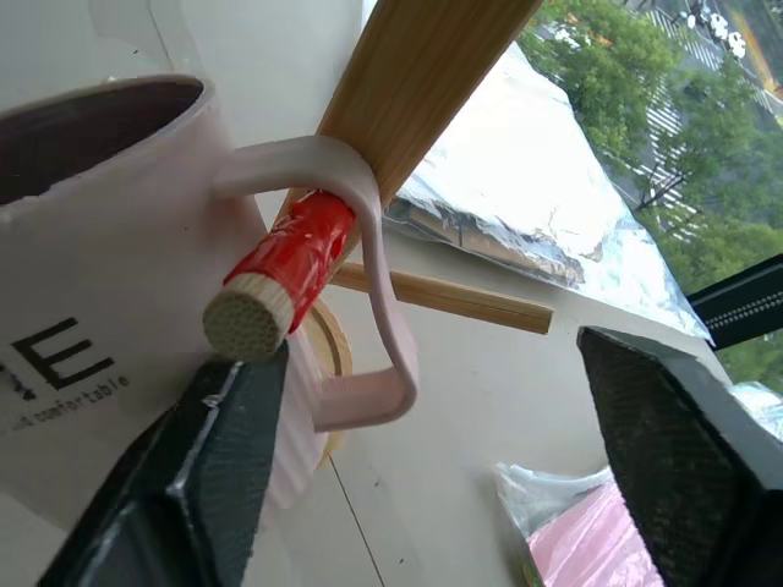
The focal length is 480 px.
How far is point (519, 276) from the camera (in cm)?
38.0
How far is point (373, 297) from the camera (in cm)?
9.7
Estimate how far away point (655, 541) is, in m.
0.074
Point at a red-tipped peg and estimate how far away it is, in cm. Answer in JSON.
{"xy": [289, 262], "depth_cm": 6.7}
